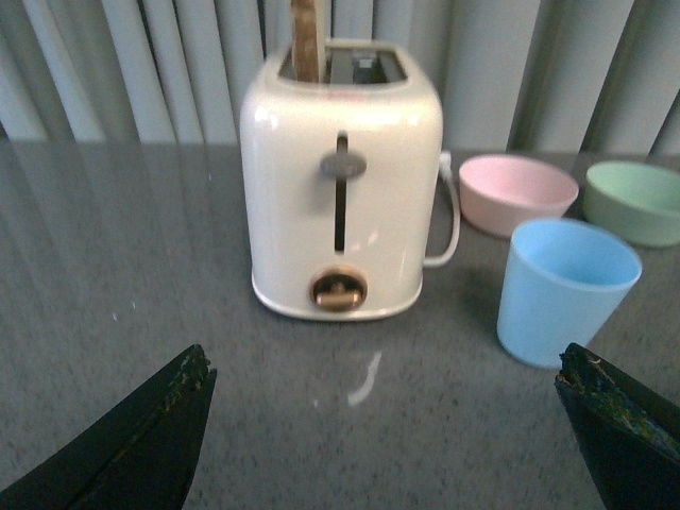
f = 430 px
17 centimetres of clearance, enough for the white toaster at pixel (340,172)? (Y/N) Y
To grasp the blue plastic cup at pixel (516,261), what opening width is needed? 6.9 centimetres
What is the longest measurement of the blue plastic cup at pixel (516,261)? 10.3 centimetres
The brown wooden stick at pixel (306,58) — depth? 28.1 centimetres
